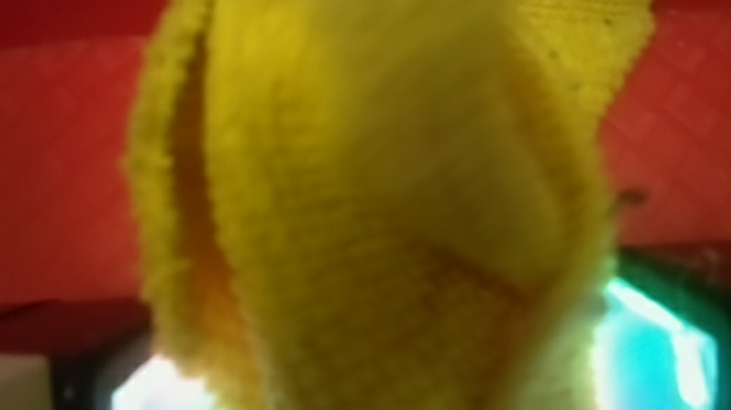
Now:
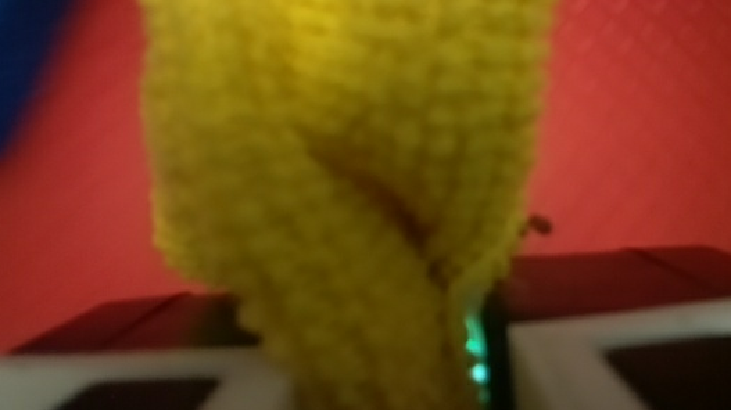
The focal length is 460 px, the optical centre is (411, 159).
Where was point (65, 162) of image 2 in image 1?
out of view
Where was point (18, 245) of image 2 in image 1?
out of view
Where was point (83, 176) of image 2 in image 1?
out of view
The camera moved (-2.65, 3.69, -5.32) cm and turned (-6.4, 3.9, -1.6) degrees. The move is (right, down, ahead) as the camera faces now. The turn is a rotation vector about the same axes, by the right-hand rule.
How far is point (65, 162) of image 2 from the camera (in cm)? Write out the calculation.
In image 1: out of view, so can't triangulate
Depth: about 10.7 cm
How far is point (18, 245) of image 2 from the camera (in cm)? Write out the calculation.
In image 1: out of view, so can't triangulate
Depth: about 10.4 cm
